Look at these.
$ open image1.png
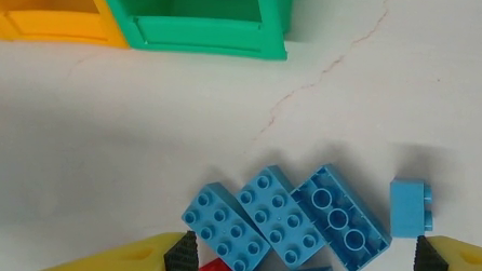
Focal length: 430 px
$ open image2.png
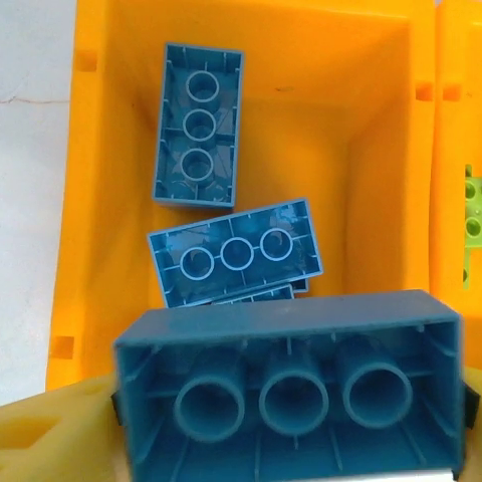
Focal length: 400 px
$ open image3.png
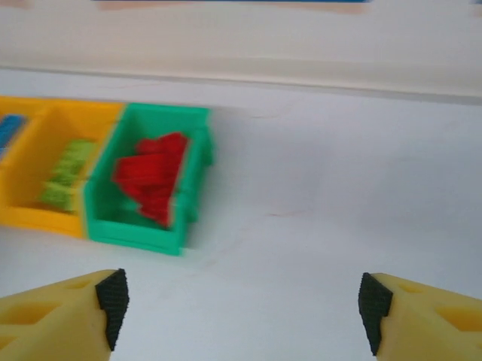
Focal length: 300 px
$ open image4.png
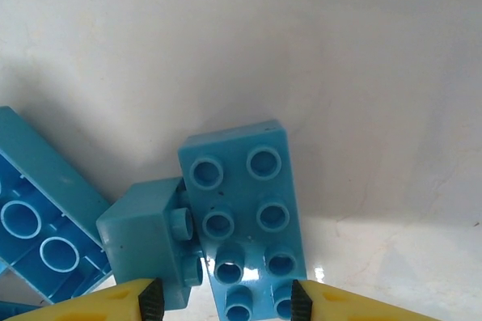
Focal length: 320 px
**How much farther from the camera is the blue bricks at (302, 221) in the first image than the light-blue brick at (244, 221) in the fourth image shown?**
17.8 centimeters

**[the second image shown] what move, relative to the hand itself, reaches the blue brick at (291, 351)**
0.1 centimeters left, then 1.9 centimeters up, then 0.9 centimeters back

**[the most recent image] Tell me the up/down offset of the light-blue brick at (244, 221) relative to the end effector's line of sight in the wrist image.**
1.8 centimeters up

